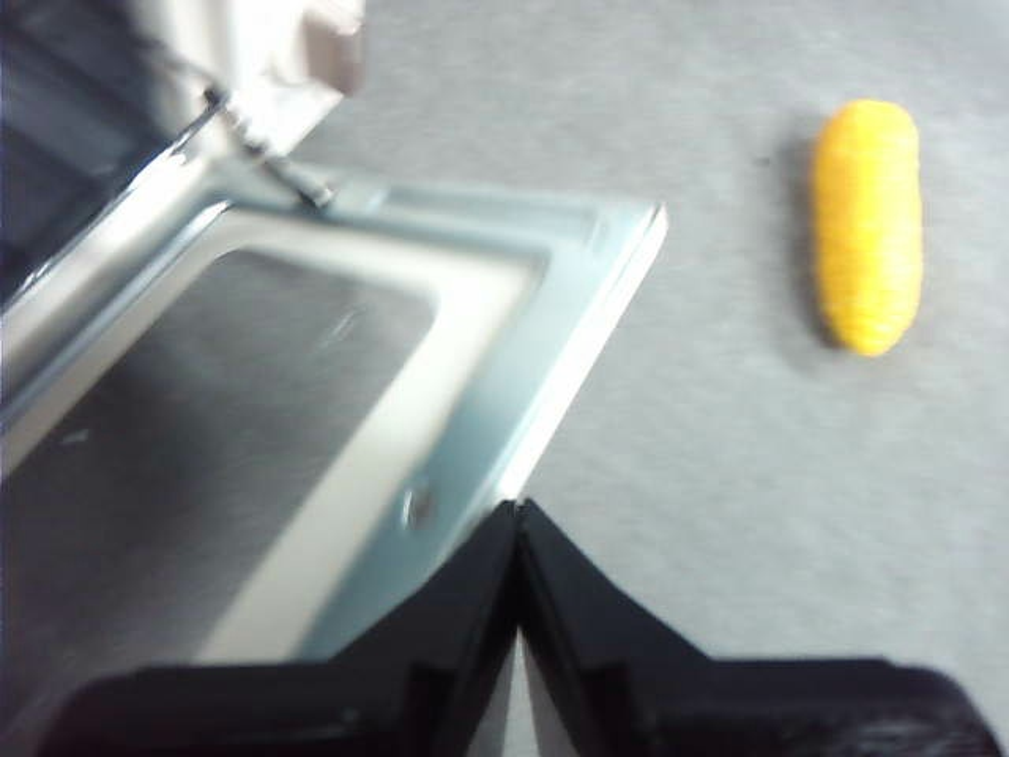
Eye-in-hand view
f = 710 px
### How far is the yellow corn cob seen at x=864, y=223 from me, looking through this camera?
(1) 73.4 cm (2) 33.1 cm (3) 49.3 cm (4) 109.3 cm
2

### How long is the yellow corn cob seen at x=864, y=223, as best you can tell?
(1) 9.2 cm (2) 13.0 cm
2

